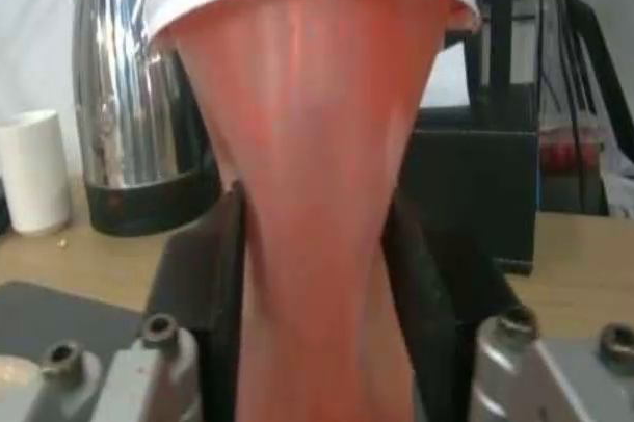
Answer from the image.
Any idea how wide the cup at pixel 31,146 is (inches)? About 2.7 in.
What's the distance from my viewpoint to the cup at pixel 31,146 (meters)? About 0.548 m.
